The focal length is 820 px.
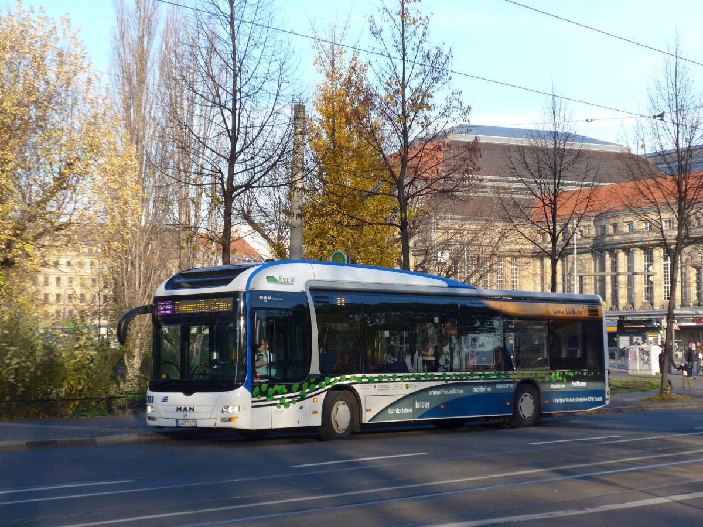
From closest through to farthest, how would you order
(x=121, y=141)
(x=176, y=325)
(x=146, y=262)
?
(x=176, y=325) → (x=121, y=141) → (x=146, y=262)

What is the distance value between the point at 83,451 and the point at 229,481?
462 centimetres

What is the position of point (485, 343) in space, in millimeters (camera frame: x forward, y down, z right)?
(18578, 1807, 3026)

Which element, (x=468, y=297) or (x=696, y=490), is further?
(x=468, y=297)

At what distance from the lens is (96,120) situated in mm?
23469

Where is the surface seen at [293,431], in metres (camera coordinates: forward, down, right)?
(17.59, 3.59, -1.25)

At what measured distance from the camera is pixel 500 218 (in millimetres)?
36906

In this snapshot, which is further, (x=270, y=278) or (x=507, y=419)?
(x=507, y=419)

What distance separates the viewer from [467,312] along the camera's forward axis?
60.0ft

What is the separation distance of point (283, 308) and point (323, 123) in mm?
12432

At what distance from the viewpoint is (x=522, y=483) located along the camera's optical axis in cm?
1006

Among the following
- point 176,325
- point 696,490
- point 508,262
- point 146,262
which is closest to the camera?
point 696,490

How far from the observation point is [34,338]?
1895 cm

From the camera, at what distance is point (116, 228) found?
23391mm

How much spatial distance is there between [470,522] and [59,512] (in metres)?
4.05

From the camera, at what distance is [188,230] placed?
65.8 feet

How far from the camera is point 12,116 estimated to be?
21781 mm

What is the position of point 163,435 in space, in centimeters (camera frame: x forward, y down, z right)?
(1614, 338, -370)

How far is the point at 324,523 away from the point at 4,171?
55.9ft

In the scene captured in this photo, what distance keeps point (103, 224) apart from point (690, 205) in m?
18.8

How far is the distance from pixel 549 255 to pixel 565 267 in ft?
119

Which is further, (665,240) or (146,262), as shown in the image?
(146,262)

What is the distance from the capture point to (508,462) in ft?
39.9
